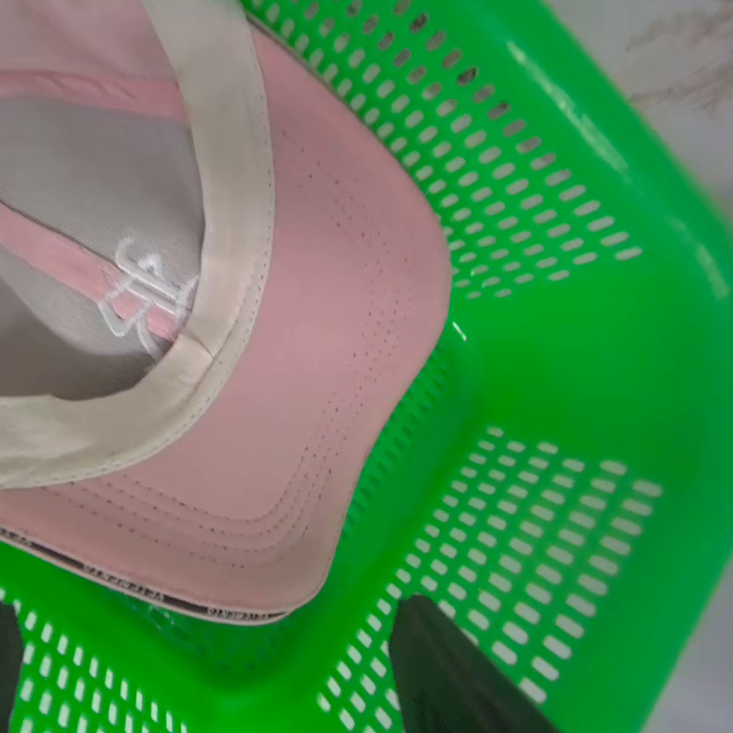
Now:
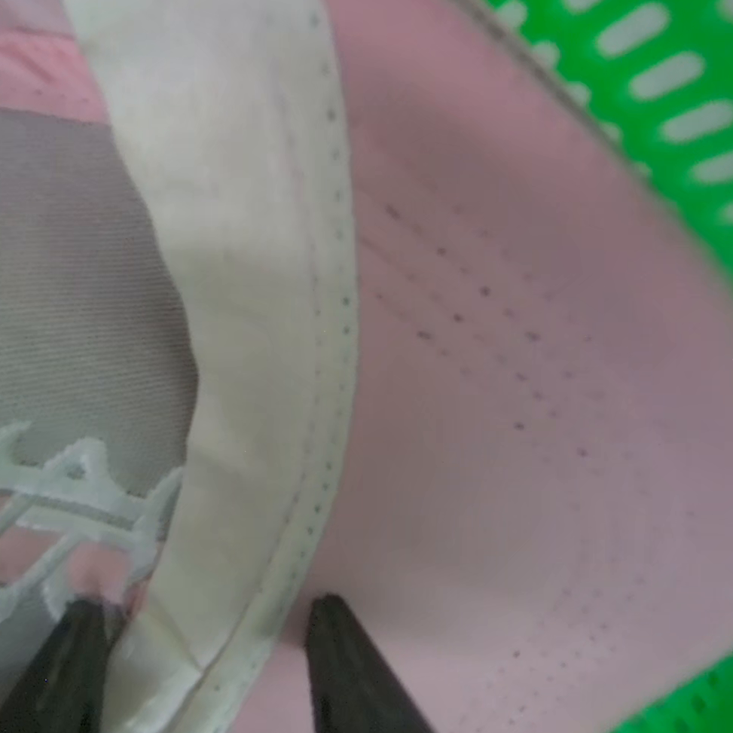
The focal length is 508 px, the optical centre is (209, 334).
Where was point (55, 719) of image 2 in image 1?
on the gripper
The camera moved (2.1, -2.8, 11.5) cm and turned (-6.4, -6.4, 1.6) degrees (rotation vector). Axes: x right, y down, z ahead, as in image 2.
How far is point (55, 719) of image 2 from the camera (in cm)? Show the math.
Same point in image 1: it moves with the camera, so can't triangulate
Depth by eye ≈ 6.7 cm
